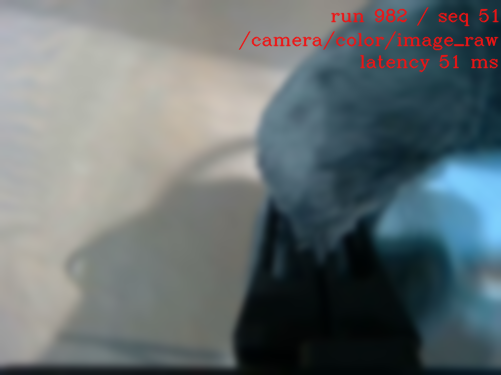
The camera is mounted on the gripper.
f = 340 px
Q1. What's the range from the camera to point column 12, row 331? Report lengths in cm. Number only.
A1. 26.0

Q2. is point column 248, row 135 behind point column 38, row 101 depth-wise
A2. no

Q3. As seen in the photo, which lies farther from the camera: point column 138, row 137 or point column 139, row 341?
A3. point column 139, row 341

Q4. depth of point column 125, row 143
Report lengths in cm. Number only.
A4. 19.8

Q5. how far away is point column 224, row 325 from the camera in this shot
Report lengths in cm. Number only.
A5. 20.2

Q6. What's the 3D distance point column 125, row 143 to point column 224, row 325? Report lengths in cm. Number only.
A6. 12.0

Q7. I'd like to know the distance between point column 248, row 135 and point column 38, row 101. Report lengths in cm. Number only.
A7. 13.2

